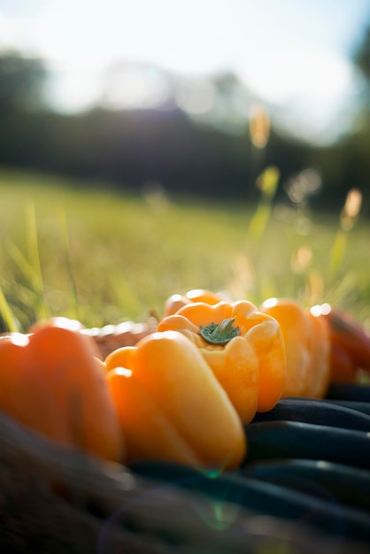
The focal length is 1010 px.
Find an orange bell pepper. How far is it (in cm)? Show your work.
Location: (173, 403)
Endpoints: (123, 347), (231, 467)
Apparent size = √((231 - 123)² + (467 - 347)²) = 161 px
Actual size ≈ 10.2 cm
Distance from the camera = focal length × actual size / apparent size = 1010 × 10.2 / 161 = 64.0 cm
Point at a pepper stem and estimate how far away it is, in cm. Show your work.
Location: (219, 332)
Endpoints: (200, 334), (238, 328)
Apparent size = √((238 - 200)² + (334 - 328)²) = 38 px
Actual size ≈ 2.7 cm
Distance from the camera = focal length × actual size / apparent size = 1010 × 2.7 / 38 = 71.8 cm
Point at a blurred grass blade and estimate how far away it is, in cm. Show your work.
Location: (35, 262)
Endpoints: (28, 206), (43, 319)
Apparent size = √((43 - 28)² + (319 - 206)²) = 114 px
Actual size ≈ 11.0 cm
Distance from the camera = focal length × actual size / apparent size = 1010 × 11.0 / 114 = 97.5 cm
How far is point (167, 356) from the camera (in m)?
0.645
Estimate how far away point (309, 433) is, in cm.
66.4
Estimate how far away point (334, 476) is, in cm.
61.6
